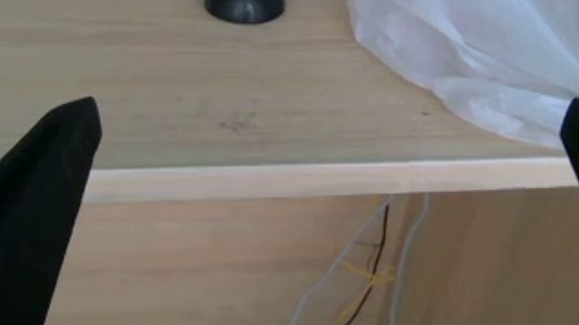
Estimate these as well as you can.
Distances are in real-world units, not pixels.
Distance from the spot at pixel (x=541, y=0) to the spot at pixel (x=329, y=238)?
73.6 cm
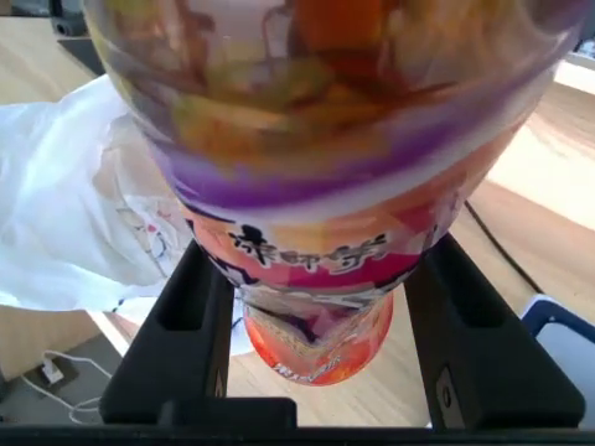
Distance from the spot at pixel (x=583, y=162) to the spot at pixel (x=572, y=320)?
32.8 cm
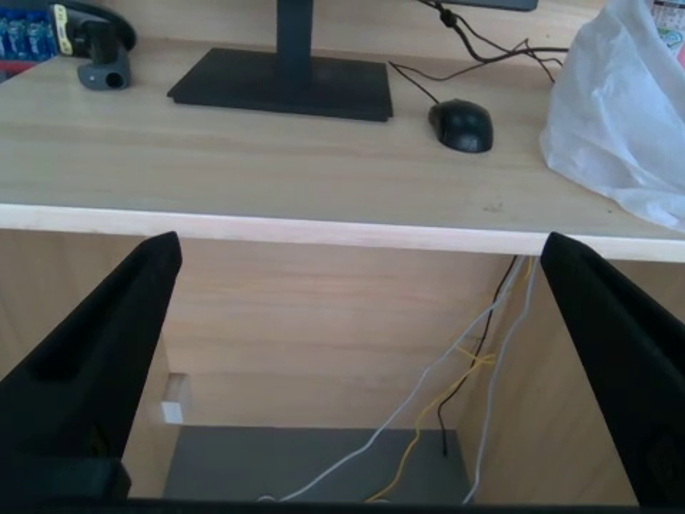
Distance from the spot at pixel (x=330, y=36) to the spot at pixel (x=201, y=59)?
21.7 cm
